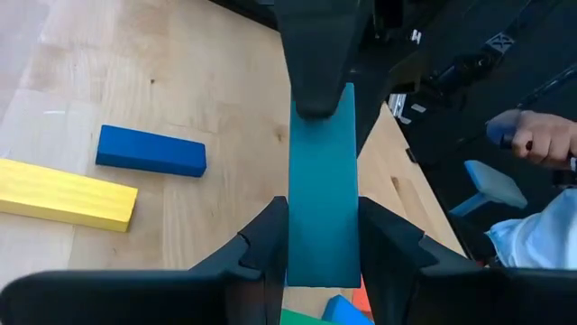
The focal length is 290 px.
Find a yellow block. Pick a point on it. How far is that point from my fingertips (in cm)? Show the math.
Where the fingertips would meet: pixel (317, 216), depth: about 11.0 cm
Yellow block: pixel (45, 193), depth: about 15.5 cm
Forward = object depth - fingertip depth = 15.5 - 11.0 = 4.5 cm
Right of the fingertips: about -14.2 cm
Down from the fingertips: about -0.4 cm
Total distance = sqrt(forward^2 + right^2 + down^2) = sqrt(4.5^2 + (-14.2)^2 + (-0.4)^2) = 14.9 cm
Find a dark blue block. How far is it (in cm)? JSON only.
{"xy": [339, 311], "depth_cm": 21.2}
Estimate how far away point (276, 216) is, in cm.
8.8
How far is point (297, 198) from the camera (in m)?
0.10
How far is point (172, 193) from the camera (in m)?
0.21
